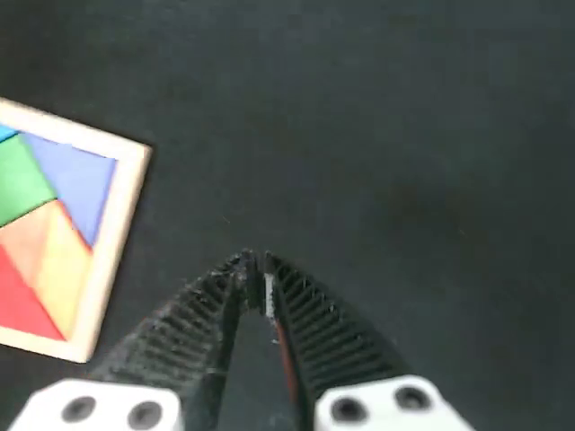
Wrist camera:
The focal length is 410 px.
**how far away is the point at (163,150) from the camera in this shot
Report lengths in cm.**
About 21.4cm.

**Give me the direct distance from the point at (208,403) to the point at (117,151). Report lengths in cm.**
About 15.7cm.

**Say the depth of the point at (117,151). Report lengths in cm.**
About 21.0cm.

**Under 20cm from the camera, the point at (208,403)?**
Yes.

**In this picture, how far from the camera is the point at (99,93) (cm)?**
About 20.9cm.

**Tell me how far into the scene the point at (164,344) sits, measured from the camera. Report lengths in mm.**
About 92mm.

